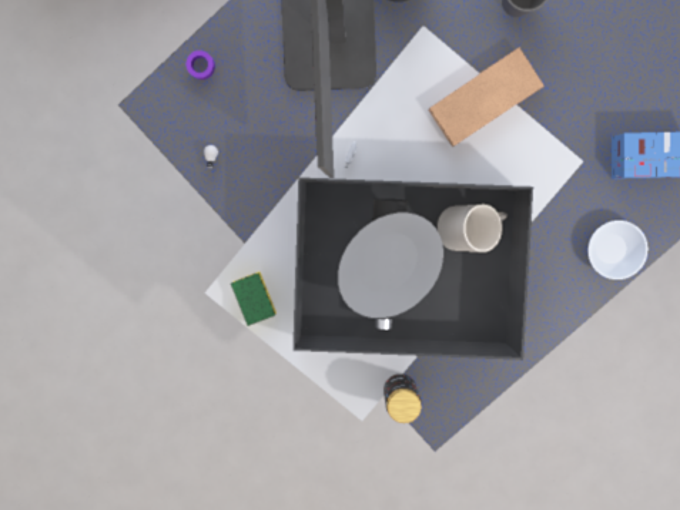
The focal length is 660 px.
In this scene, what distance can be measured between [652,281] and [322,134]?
5.004 ft

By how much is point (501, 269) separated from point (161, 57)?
122.2 cm

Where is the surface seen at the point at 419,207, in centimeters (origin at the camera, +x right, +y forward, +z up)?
(15.1, 123.7, 9.0)

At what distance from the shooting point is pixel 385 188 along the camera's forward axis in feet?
4.05

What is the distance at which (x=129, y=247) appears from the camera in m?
1.96

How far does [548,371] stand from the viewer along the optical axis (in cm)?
196.2

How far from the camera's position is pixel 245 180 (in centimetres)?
124.5

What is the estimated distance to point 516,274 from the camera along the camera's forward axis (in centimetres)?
118.8

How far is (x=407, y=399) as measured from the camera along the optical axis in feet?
3.79

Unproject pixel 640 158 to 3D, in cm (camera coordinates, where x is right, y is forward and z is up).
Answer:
(53.5, 116.3, 17.1)

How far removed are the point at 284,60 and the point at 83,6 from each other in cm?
101.0

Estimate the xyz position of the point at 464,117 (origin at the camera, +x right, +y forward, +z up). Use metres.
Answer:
(0.227, 1.196, 0.251)

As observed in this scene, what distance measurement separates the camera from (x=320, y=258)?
1249 millimetres

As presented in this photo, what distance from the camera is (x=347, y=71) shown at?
121.4cm

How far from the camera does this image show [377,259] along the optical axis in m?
1.12
